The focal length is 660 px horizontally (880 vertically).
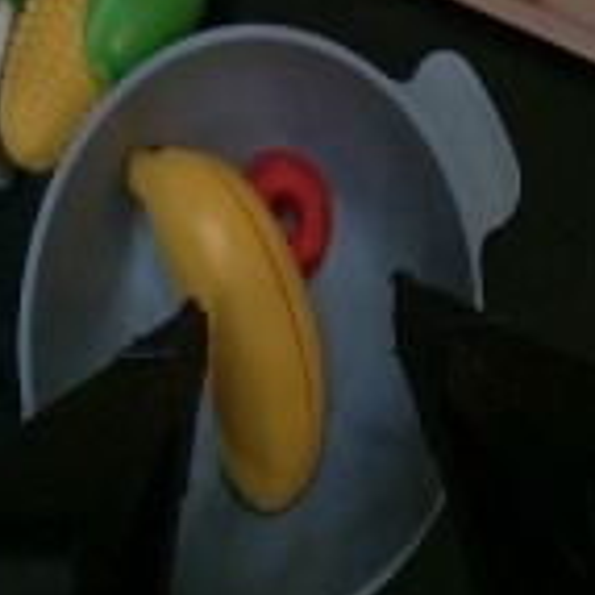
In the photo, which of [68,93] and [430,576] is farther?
[430,576]

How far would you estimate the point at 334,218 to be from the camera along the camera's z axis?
23.7cm

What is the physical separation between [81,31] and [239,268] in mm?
72

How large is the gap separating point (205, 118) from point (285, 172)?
0.03m

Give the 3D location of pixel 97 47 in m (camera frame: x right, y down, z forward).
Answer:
(-0.060, -0.057, 0.192)

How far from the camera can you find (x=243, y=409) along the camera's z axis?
0.659ft

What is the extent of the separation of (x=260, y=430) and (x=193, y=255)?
4.5 cm

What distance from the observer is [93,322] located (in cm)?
21.0

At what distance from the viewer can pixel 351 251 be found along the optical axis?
23.9cm

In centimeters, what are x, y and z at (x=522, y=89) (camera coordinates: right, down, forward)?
(9.0, -6.3, 25.7)

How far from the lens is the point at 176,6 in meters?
0.20

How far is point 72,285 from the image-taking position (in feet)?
0.65

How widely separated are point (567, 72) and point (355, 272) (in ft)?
0.36

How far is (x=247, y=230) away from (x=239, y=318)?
2.0 cm

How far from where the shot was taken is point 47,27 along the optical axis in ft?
0.63

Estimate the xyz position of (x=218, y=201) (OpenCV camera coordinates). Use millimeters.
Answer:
(-24, -22, 194)

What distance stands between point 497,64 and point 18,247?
191mm

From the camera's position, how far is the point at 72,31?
0.19 meters

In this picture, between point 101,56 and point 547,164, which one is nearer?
point 101,56

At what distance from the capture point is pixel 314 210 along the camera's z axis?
0.750 ft
